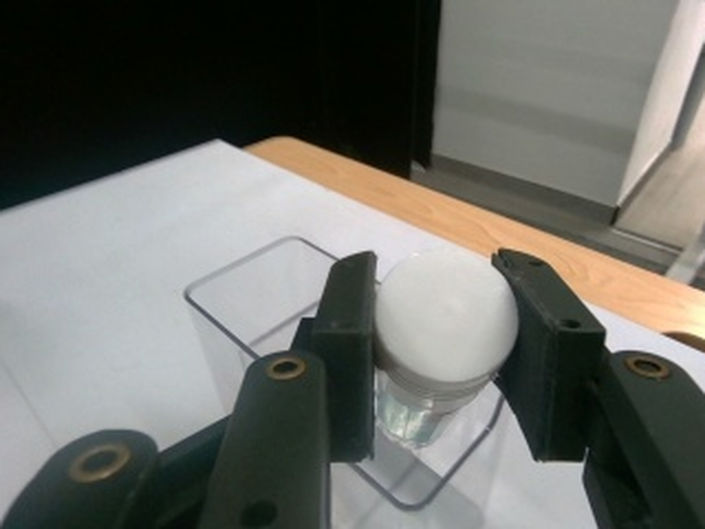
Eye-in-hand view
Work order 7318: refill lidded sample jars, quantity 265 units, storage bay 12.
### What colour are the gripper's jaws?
The gripper's jaws are black.

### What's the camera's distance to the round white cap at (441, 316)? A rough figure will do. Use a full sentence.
From the viewpoint of this photo, the round white cap at (441, 316) is 88 mm away.

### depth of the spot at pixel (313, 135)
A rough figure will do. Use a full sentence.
Looking through the camera, the spot at pixel (313, 135) is about 1431 mm away.

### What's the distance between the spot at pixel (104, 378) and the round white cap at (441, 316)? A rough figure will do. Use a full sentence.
Between the spot at pixel (104, 378) and the round white cap at (441, 316), the distance is 284 mm.

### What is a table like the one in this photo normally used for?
A table is normally used as a flat surface for working at or putting things on.

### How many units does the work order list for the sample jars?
The work order lists 265 units.

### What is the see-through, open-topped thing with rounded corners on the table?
It is a clear plastic container.

